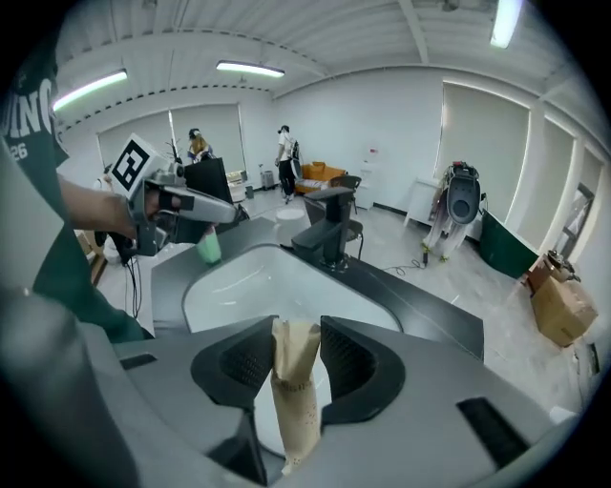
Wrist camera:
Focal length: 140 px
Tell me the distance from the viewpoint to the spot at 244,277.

35.3 cm

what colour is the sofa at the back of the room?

orange

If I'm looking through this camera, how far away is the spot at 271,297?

30.6 cm

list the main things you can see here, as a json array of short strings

["black gripper jaws", "crumpled tan item", "white basin", "dark countertop", "handheld device with a square marker", "pale green cup-like object", "people", "orange sofa", "cardboard box", "window blinds", "ceiling lights"]

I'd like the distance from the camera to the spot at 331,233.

26.6 cm

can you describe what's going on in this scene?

a gripper is holding a crumpled tan item over a white basin set in a dark counter, while someone on the left holds a device with a square black and white marker. behind that is a bright room with white walls, an orange sofa, some boxes and a couple of people in the background.

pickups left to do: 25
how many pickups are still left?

there are 25 pickups left.

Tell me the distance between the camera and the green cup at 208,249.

35.5 cm

